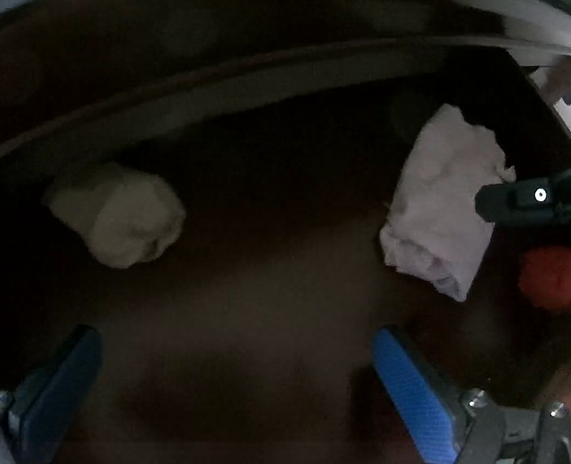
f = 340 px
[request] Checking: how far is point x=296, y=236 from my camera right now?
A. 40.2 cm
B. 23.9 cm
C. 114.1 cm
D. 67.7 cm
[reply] B.
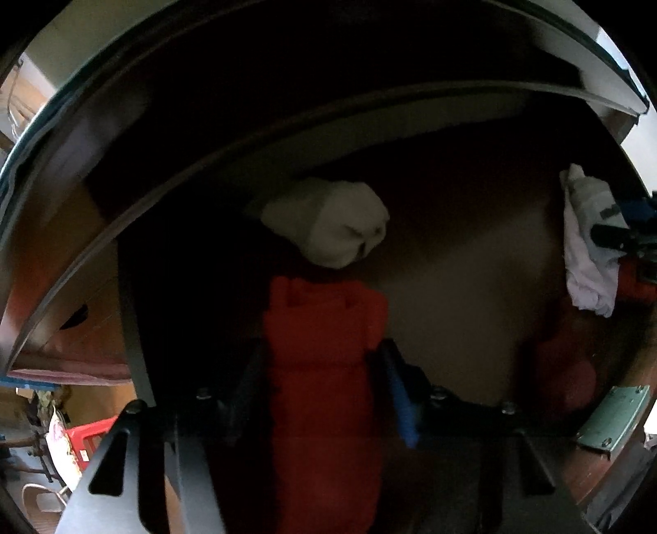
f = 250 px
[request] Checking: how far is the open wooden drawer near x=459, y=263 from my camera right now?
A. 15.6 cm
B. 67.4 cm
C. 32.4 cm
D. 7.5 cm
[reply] A.
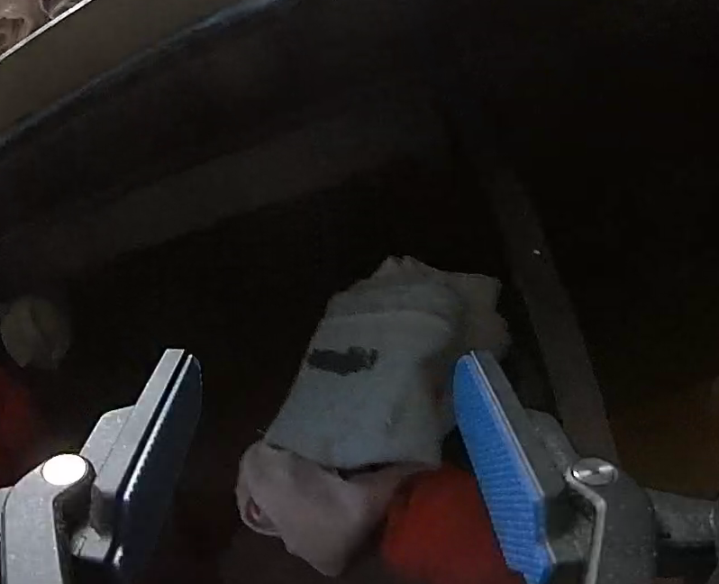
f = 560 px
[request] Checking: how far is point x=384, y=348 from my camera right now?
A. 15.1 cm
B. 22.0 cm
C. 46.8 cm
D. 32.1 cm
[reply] B.
